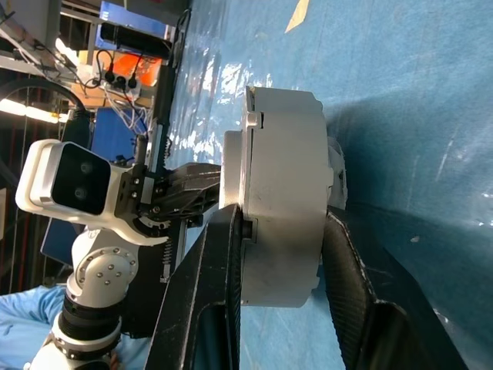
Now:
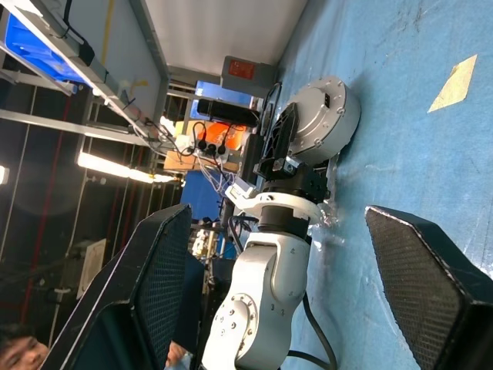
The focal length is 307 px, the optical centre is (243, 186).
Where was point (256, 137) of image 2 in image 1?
[167, 69]
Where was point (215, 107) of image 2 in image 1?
[121, 34]
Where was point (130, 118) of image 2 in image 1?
[12, 38]
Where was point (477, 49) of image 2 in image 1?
out of view
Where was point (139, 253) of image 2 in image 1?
on the gripper
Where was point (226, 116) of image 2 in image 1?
[134, 44]
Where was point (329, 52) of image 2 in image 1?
out of view
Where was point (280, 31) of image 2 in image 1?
out of view
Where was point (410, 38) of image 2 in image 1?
out of view
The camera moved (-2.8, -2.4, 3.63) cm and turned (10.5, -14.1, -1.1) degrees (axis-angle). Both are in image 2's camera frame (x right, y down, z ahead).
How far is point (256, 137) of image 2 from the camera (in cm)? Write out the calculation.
In image 1: (167, 69)
Lens distortion: small
With the camera's turn undone = (167, 69) rotated by (-10.5, 14.1, 1.1) degrees = (248, 132)
Parallax in x = 248 - 256 = -8 px, too small to triangulate
Depth ≈ 92.7 cm
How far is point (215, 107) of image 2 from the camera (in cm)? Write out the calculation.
In image 1: (121, 34)
Lens distortion: small
With the camera's turn undone = (121, 34) rotated by (-10.5, 14.1, 1.1) degrees = (209, 104)
Parallax in x = 209 - 215 = -6 px, too small to triangulate
Depth ≈ 111.6 cm
